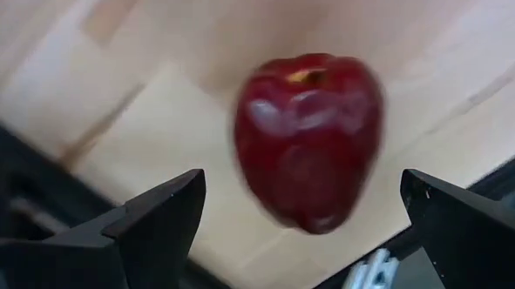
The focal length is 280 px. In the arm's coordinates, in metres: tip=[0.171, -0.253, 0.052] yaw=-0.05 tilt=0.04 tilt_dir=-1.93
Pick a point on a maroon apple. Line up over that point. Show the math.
Maroon apple: at (308, 120)
Where the gripper would land: (306, 183)
Offset right in the picture ≈ 0.001 m
Offset up in the picture ≈ 0.025 m
Picture right, in the arm's axes = (cos(yaw), sin(yaw)) = (cos(-0.05), sin(-0.05)) = (0.999, -0.050)
Picture up, in the arm's axes = (-sin(yaw), cos(yaw)) = (0.050, 0.999)
Move = offset right * picture right + offset up * picture up = 0.001 * (0.999, -0.050) + 0.025 * (0.050, 0.999) = (0.002, 0.025) m
Goal = tip + move = (0.171, -0.253) + (0.002, 0.025) = (0.173, -0.228) m
Distance to move = sqrt(0.002^2 + 0.025^2) = 0.025 m
Lined up before the move (within 0.02 m)? 0.025 >= 0.02, so no
